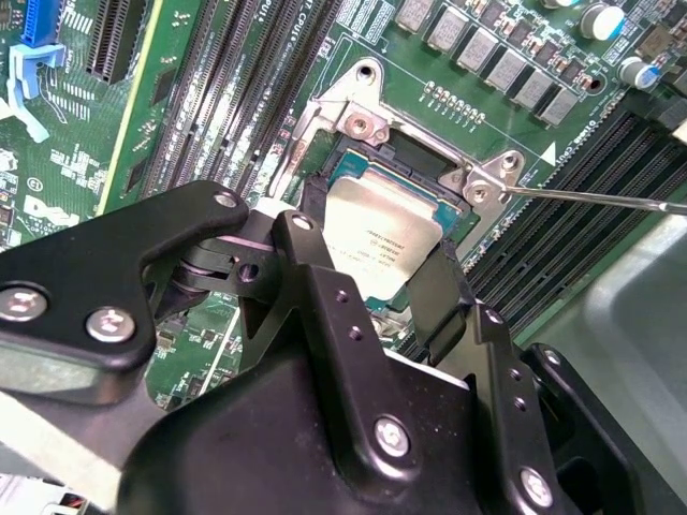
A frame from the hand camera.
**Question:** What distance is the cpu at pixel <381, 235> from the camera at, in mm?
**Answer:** 147 millimeters.

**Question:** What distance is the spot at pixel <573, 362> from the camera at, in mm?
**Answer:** 165 millimeters.

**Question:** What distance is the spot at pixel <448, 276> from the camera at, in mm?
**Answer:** 135 millimeters.

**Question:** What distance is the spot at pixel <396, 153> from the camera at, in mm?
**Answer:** 137 millimeters.

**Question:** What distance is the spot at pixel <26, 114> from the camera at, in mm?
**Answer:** 118 millimeters.

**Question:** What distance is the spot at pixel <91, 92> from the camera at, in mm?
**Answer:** 128 millimeters.

